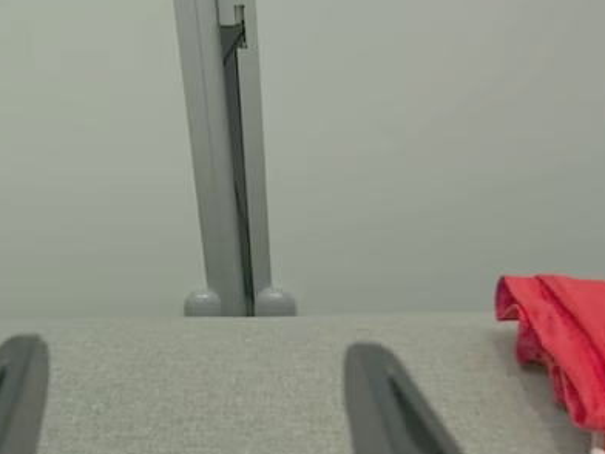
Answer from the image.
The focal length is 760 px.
distance from camera to the spot at [327, 172]	682 mm
the spot at [348, 238] depth estimate	705 mm
depth to the spot at [198, 107]	671 mm
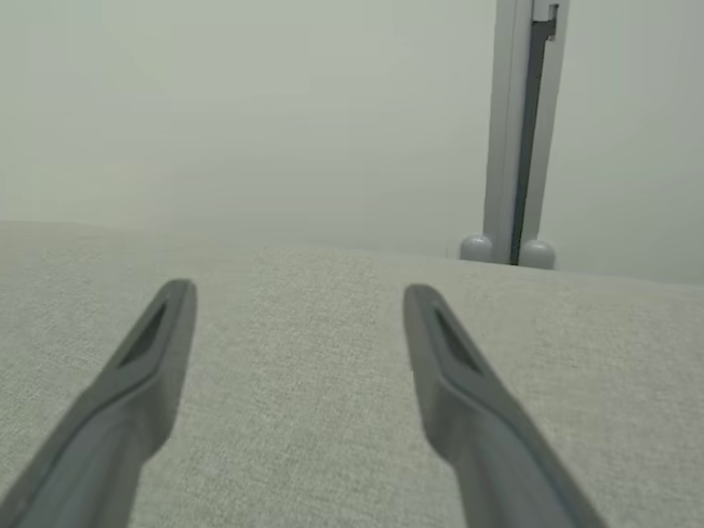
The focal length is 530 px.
distance from camera to the spot at [281, 421]	246 mm
the spot at [229, 345] depth estimate	301 mm
depth to the spot at [497, 444]	74 mm
